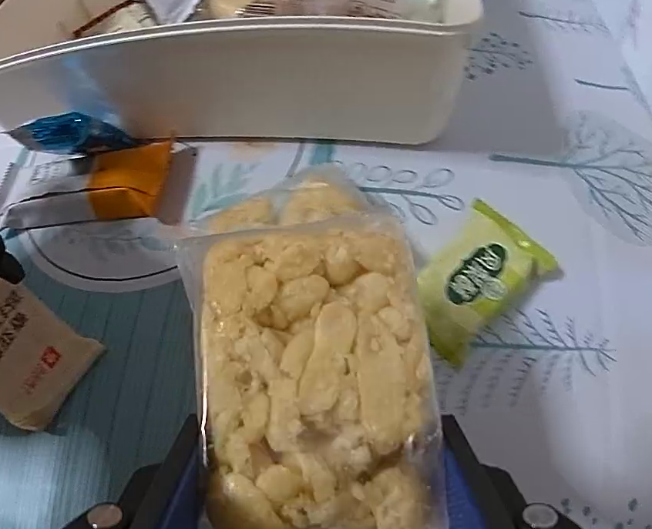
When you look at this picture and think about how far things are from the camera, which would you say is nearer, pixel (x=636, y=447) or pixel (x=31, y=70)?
Pixel (x=636, y=447)

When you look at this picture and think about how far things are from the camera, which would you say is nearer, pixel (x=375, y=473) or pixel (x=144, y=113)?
Pixel (x=375, y=473)

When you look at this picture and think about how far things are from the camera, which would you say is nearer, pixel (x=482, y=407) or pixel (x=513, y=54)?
Pixel (x=482, y=407)

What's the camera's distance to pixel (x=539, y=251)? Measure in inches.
8.2in

